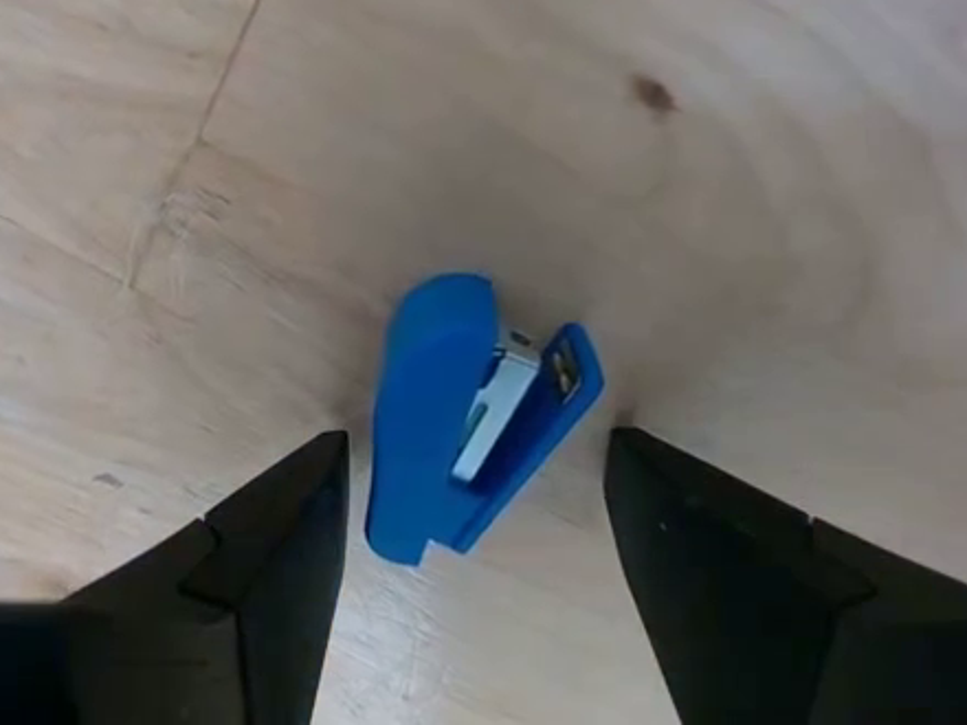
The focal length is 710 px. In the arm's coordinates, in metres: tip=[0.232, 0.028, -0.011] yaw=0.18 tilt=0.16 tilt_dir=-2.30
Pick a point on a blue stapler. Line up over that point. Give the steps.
Blue stapler: at (484, 396)
Going straight down, the gripper lands at: (476, 455)
Gap right in the image ≈ 0.000 m
Gap up in the image ≈ 0.018 m
Image right, in the arm's axes = (cos(yaw), sin(yaw)) = (cos(0.18), sin(0.18)) = (0.984, 0.179)
Image up, in the arm's axes = (-sin(yaw), cos(yaw)) = (-0.179, 0.984)
Move = gap right × image right + gap up × image up = 0.000 × (0.984, 0.179) + 0.018 × (-0.179, 0.984) = (-0.003, 0.018) m
New position = tip + move = (0.232, 0.028) + (-0.003, 0.018) = (0.229, 0.046) m
Length of the move = √((-0.003)² + 0.018²) = 0.018 m
Lined up before the move (within 0.02 m)? 0.018 < 0.02, so yes
